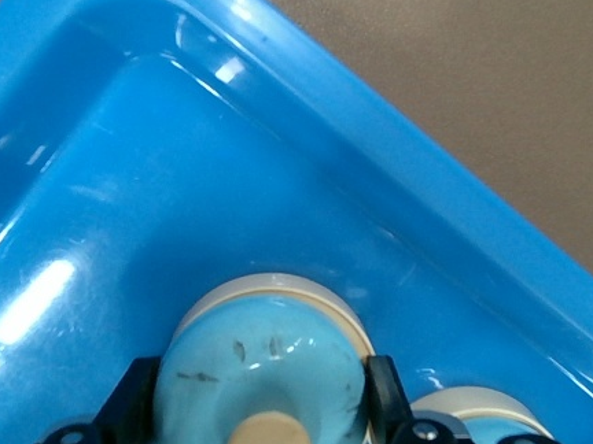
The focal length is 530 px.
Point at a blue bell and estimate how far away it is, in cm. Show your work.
Pixel: (265, 400)
Edge pixels: (155, 392), (365, 392)
Apparent size = 365 - 155 = 210 px
Real size ≈ 5.4 cm
Distance = focal length * real size / apparent size = 530 * 5.4 / 210 = 13.6 cm
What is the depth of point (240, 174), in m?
0.16
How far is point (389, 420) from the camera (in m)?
0.12
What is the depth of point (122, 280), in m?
0.16
